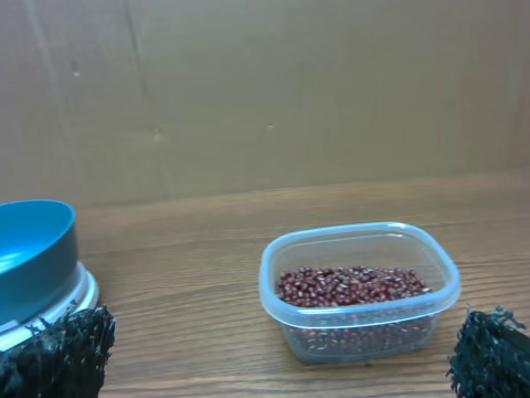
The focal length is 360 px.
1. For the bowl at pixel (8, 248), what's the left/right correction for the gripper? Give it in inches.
Left 12.3 in.
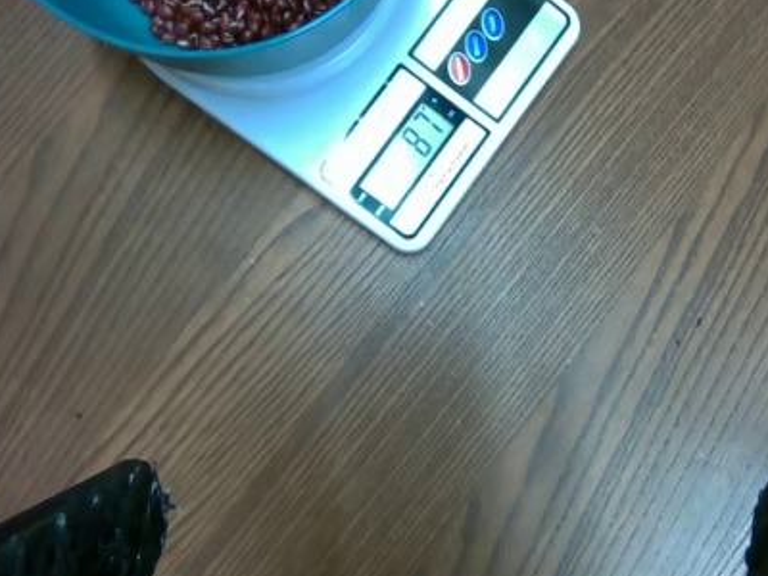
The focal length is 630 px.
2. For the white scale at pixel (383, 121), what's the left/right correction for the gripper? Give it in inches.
Left 1.6 in.
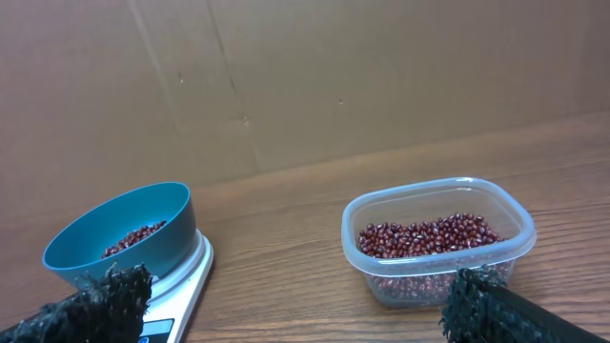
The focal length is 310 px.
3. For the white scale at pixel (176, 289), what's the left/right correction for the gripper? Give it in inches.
Left 5.7 in.
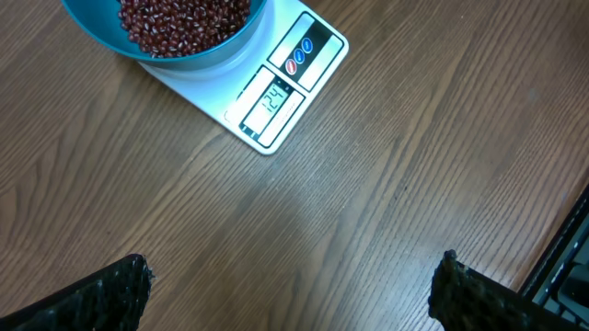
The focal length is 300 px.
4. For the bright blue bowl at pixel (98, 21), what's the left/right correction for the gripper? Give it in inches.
Left 6.3 in.
